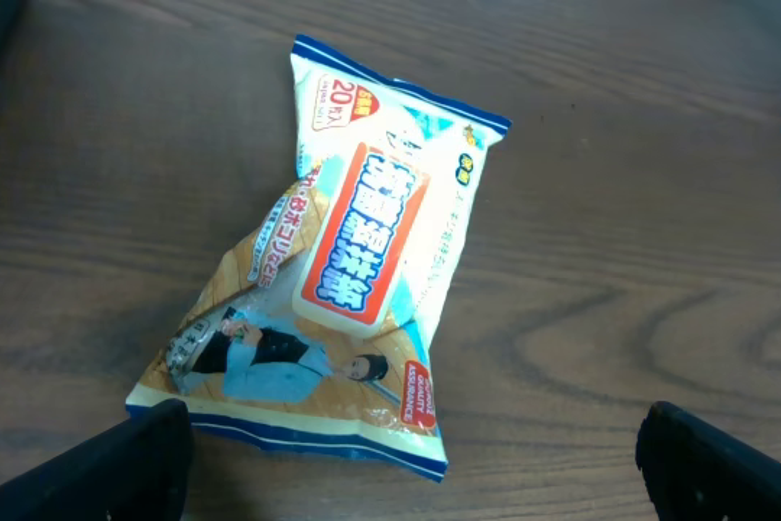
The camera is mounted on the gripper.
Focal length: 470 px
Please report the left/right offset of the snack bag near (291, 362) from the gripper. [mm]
Left by 52 mm

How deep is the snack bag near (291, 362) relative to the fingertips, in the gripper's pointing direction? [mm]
Roughly 93 mm

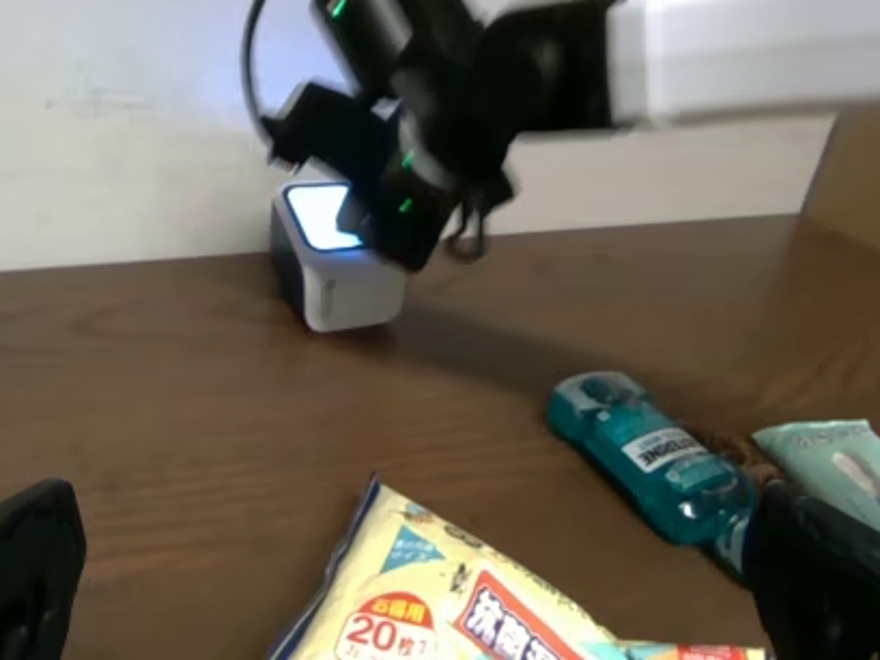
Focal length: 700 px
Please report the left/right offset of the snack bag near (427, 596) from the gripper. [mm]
Right by 8 mm

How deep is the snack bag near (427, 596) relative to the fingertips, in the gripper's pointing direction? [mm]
Roughly 133 mm

